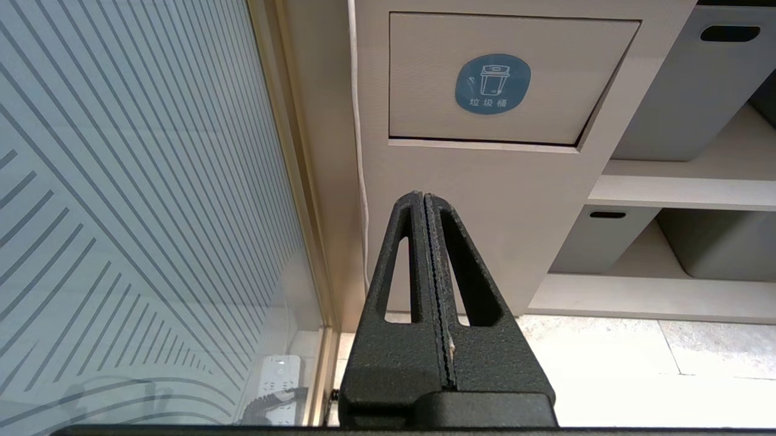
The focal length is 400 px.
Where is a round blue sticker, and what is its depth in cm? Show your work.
Location: (494, 76)
Endpoints: (456, 84), (528, 84)
Span in the image = 528 − 456 = 72 px
Actual span ≈ 9.5 cm
Distance = focal length × actual span ÷ span in the image = 400 × 9.5 ÷ 72 = 52.8 cm
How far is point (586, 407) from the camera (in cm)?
85.1
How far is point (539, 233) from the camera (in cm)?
73.6
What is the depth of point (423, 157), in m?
0.619
